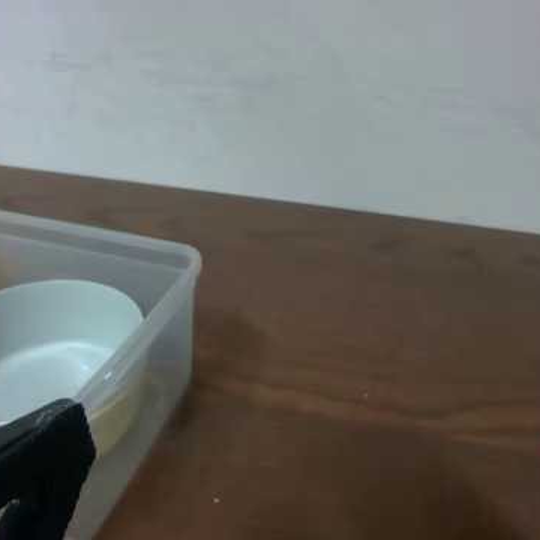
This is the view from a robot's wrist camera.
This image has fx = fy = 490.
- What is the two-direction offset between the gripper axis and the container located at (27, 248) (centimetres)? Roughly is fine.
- 19 cm to the left, 5 cm down
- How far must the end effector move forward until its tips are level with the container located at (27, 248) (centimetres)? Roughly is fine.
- roughly 23 cm
